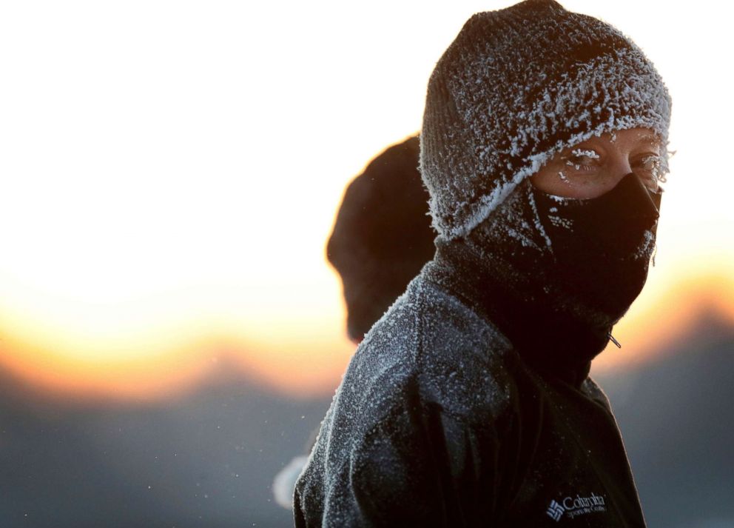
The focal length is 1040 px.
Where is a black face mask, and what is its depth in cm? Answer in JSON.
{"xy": [601, 243], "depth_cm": 105.1}
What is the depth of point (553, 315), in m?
1.033
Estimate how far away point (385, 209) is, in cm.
136.8
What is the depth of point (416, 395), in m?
0.930
